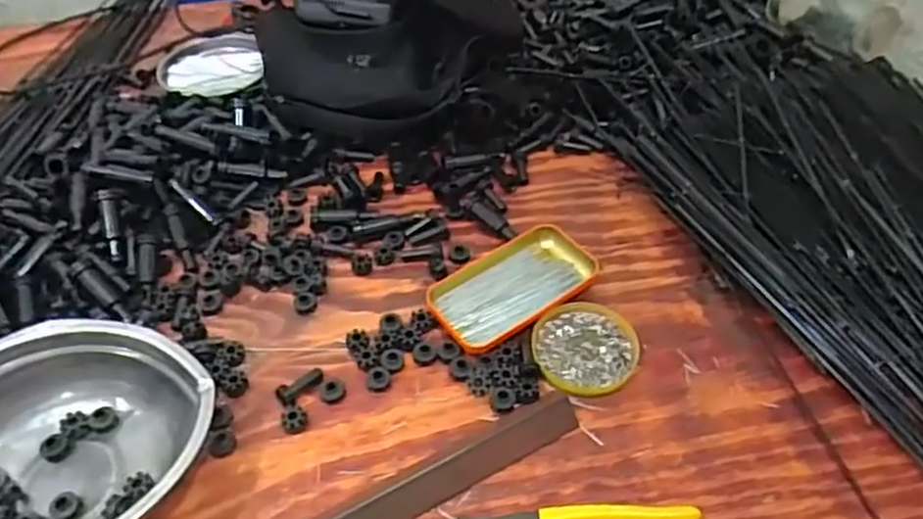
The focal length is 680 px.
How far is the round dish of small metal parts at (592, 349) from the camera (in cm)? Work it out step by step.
Edge pixels: (531, 349), (641, 349)
True span ≈ 8.8 cm
Span in the image = 641 - 531 = 110 px
Depth = focal length · true span / span in the image = 680 · 8.8 / 110 = 54.4 cm
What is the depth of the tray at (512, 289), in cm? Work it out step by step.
Edge pixels: (444, 329), (580, 246)
True span ≈ 13.6 cm
Span in the image = √((580 - 444)² + (329 - 246)²) = 159 px
Depth = focal length · true span / span in the image = 680 · 13.6 / 159 = 58.2 cm
